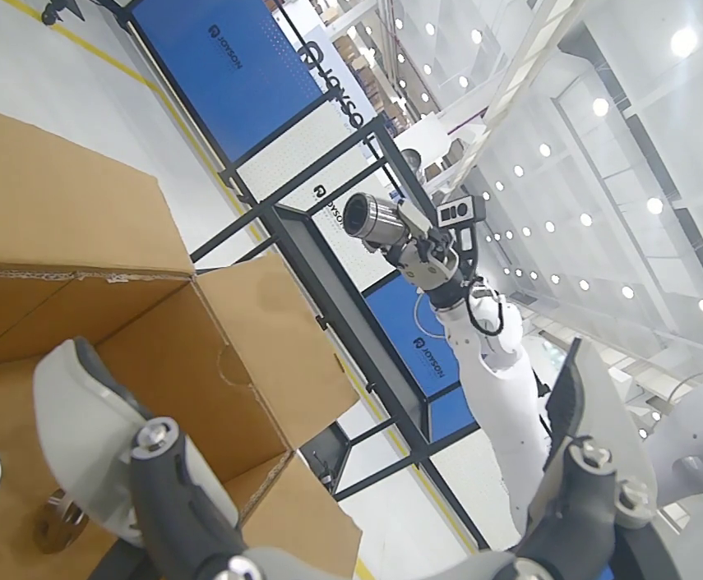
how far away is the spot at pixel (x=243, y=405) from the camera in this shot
Its depth is about 45.3 centimetres.
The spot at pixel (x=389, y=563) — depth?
Approximately 189.7 centimetres.
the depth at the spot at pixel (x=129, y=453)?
Depth: 8.6 centimetres.
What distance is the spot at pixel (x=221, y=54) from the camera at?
Roughly 308.4 centimetres.
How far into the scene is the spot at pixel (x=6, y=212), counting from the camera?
Maybe 26.5 centimetres.
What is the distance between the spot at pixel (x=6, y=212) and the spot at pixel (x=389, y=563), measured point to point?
Roughly 223.6 centimetres.
